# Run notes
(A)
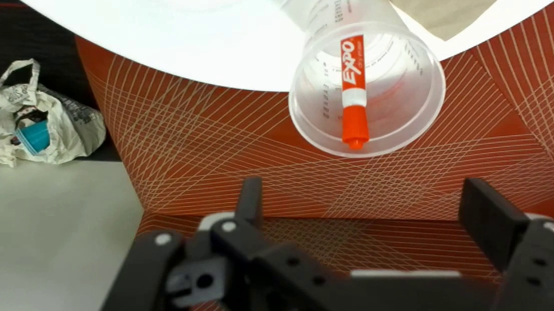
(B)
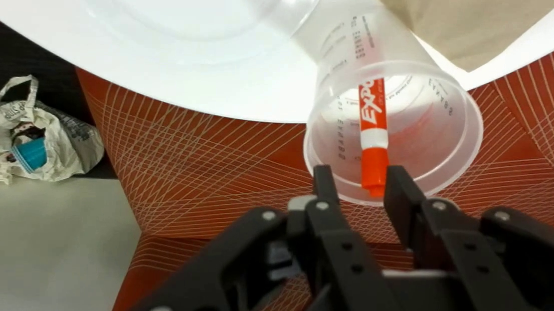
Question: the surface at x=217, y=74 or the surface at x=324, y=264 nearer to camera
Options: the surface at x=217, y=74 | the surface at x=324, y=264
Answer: the surface at x=324, y=264

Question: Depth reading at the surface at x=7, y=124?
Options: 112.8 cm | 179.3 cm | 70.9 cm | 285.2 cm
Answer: 112.8 cm

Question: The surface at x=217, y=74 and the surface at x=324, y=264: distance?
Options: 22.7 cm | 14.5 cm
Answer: 22.7 cm

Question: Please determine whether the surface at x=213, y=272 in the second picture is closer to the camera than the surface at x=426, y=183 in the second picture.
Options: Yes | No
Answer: Yes

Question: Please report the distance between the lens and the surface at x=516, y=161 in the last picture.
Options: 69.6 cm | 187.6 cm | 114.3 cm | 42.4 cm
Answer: 69.6 cm

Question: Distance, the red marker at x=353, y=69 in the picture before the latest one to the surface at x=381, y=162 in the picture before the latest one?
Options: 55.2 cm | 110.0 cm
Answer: 55.2 cm

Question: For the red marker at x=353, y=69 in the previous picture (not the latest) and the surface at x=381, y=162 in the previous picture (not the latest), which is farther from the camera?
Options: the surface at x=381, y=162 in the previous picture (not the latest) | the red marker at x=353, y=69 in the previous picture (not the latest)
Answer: the surface at x=381, y=162 in the previous picture (not the latest)

